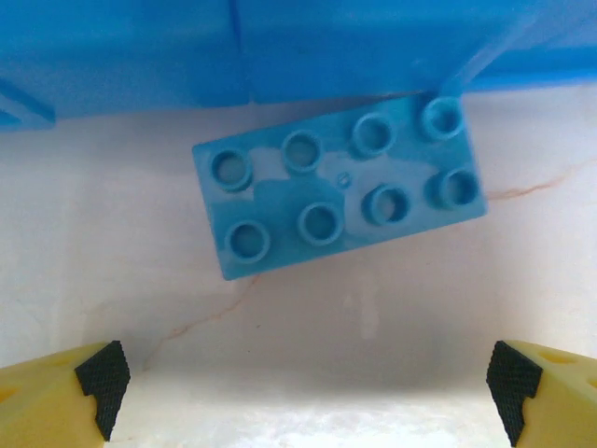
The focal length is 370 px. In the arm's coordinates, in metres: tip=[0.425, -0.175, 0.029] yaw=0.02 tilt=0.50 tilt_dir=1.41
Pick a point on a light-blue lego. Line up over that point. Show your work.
Light-blue lego: pixel (340, 194)
Spot straight below the gripper: (302, 352)
Error right in the picture: about 0.008 m
Error up in the picture: about 0.040 m
Picture right, in the arm's axes = (cos(yaw), sin(yaw)) = (cos(0.02), sin(0.02)) = (1.000, 0.020)
Picture up, in the arm's axes = (-sin(yaw), cos(yaw)) = (-0.020, 1.000)
Move = error right * picture right + error up * picture up = 0.008 * (1.000, 0.020) + 0.040 * (-0.020, 1.000) = (0.007, 0.040) m
Goal = tip + move = (0.425, -0.175) + (0.007, 0.040) = (0.432, -0.135) m
Length of the move = sqrt(0.007^2 + 0.040^2) = 0.041 m
Lined up before moving (within 0.02 m)? 0.041 >= 0.02, so no
